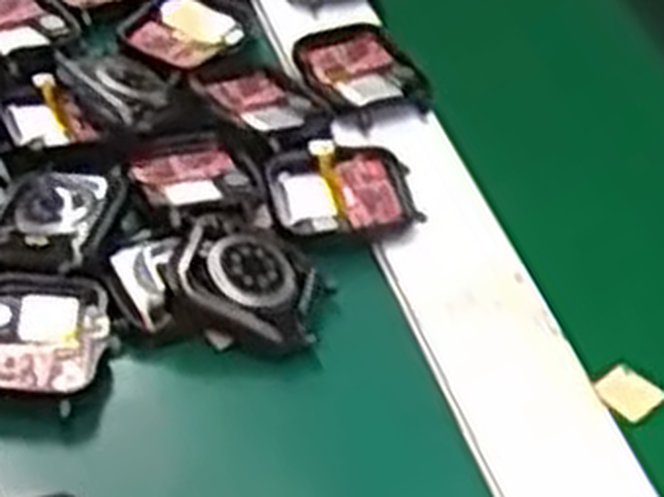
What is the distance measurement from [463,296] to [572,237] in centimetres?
73.1

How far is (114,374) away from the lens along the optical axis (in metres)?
0.42

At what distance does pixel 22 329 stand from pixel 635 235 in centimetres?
81.4

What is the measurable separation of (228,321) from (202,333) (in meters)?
0.01

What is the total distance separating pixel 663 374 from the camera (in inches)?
48.27

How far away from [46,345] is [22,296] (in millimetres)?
17

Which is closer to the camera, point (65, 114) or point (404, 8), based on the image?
point (65, 114)

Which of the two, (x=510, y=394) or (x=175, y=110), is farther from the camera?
(x=175, y=110)

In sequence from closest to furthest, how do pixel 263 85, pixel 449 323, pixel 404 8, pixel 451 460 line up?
pixel 451 460 < pixel 449 323 < pixel 263 85 < pixel 404 8

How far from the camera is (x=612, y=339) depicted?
1.21 meters

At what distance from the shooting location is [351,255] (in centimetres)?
45.0

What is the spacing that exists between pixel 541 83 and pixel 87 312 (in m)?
0.70

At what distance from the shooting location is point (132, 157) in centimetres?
46.5

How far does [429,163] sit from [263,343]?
9.8 centimetres

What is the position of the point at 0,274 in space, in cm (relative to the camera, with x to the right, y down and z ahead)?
(-9.4, 0.8, 42.0)

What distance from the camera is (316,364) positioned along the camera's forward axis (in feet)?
1.40

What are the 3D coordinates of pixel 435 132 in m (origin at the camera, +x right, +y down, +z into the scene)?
(0.034, -0.039, 0.500)

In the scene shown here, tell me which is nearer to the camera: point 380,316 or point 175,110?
point 380,316

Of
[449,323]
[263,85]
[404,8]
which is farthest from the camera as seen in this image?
[404,8]

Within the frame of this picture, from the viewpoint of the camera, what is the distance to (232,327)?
42.1 centimetres

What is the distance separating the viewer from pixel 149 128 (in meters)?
0.47

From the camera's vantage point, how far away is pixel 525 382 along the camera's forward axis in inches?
16.84

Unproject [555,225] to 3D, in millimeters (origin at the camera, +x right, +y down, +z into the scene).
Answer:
(166, -18, 1151)
